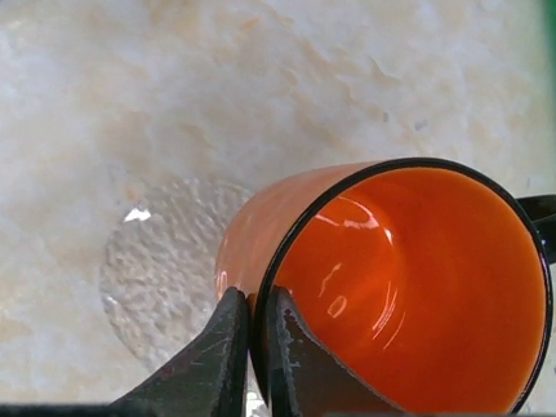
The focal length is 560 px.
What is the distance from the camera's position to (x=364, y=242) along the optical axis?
0.716 feet

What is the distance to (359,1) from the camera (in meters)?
0.368

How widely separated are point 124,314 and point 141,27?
16.9 centimetres

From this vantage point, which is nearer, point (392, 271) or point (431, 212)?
point (431, 212)

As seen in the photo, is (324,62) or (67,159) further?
(324,62)

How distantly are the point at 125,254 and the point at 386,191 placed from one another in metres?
0.177

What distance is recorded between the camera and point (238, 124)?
0.344 meters

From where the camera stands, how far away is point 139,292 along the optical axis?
1.060 ft

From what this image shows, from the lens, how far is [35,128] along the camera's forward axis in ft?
1.034

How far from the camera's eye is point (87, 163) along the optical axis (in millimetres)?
321

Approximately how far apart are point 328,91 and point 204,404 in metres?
0.306

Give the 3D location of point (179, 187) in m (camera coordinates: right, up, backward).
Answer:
(-0.058, 0.012, -0.332)

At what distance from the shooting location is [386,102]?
0.369m

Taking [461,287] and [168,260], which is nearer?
[461,287]

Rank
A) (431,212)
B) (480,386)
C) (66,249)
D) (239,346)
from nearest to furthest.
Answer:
(239,346) < (480,386) < (431,212) < (66,249)

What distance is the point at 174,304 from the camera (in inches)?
12.90

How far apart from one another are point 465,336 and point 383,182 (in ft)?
0.194

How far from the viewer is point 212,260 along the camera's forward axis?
0.333 m

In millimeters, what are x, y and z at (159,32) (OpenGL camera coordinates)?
(-71, 105, -335)

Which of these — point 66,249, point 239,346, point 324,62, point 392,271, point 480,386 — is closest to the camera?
point 239,346

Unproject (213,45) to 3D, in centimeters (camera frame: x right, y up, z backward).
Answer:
(-4.0, 9.9, -34.3)

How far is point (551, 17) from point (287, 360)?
403mm

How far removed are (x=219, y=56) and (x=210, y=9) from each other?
0.029m
